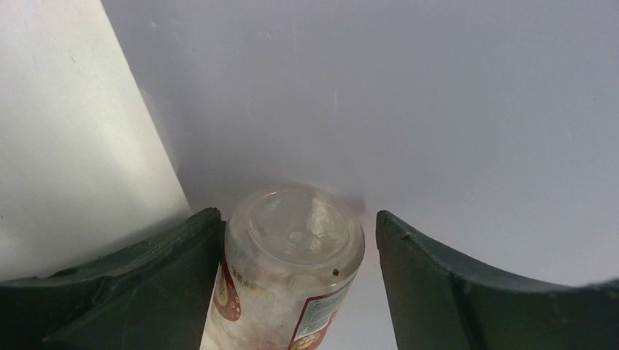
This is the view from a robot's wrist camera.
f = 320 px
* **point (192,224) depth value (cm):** 11.7
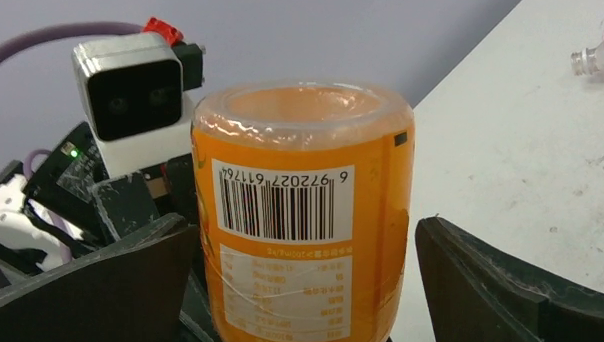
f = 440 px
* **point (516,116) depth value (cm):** 55.0
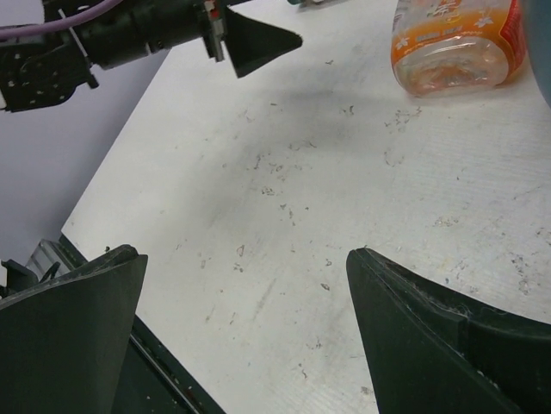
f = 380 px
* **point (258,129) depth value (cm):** 52.1
